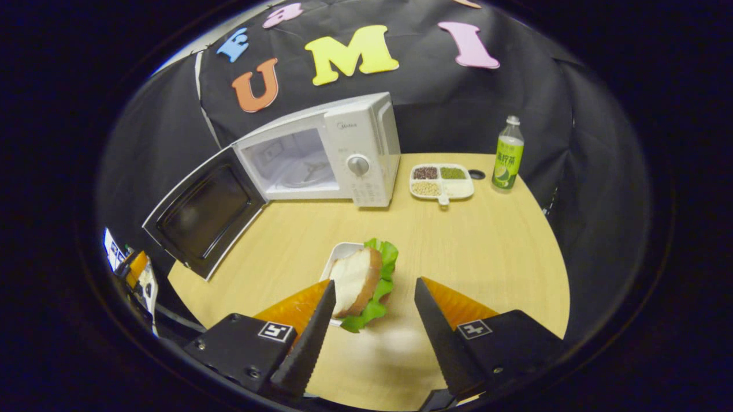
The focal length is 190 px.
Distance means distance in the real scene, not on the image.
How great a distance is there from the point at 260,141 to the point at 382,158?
300mm

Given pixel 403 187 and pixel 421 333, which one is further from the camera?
pixel 403 187

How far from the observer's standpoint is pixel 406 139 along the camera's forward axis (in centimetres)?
67.7

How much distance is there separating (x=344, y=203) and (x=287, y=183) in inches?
8.16

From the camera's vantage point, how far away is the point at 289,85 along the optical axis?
1.912 ft

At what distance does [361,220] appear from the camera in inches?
15.36

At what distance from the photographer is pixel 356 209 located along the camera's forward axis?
42.4 centimetres

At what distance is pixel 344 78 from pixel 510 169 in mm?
669

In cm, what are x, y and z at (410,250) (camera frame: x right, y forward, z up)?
(7.6, 30.0, -8.7)

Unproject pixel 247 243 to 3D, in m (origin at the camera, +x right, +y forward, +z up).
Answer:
(-0.325, 0.417, -0.113)

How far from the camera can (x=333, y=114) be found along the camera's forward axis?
10.36 inches

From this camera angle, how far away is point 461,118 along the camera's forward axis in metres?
0.544

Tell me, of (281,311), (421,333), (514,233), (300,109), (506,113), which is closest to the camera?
(281,311)

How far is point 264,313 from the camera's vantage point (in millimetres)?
81

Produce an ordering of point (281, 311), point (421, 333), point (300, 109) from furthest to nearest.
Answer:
point (300, 109) → point (421, 333) → point (281, 311)

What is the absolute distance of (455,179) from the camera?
1.372ft

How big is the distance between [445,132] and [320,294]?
712 millimetres

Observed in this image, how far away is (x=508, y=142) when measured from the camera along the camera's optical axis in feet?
0.896

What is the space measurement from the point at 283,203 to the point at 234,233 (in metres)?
0.190

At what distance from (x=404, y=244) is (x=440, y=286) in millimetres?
198

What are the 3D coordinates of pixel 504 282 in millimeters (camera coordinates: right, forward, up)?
(212, 199, -131)

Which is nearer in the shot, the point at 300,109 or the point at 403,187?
the point at 403,187
